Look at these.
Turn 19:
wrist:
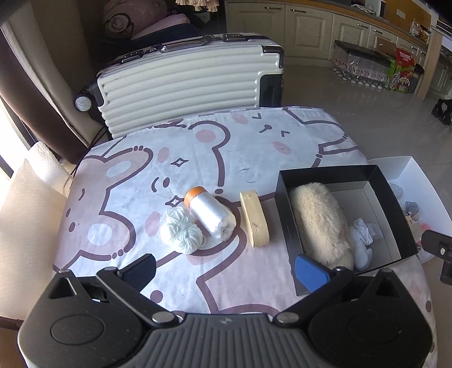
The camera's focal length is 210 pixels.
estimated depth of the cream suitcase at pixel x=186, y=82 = 0.44 metres
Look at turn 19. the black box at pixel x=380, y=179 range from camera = 0.30 metres
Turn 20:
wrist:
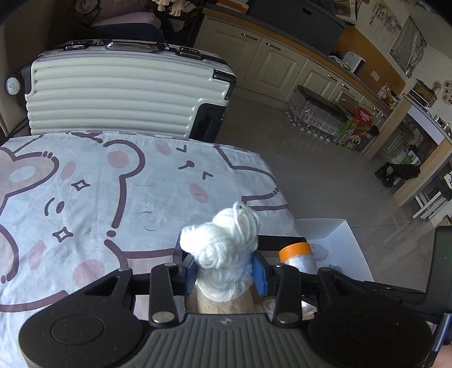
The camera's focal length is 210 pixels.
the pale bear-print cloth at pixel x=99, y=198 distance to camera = 0.31 metres
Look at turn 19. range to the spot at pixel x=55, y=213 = 0.40 metres
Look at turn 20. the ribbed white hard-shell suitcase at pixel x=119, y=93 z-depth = 0.35 metres
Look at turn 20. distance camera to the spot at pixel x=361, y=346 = 0.04 metres
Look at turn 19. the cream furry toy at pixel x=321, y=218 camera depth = 0.25 metres
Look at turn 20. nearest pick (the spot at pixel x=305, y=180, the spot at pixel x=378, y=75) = the spot at pixel x=305, y=180
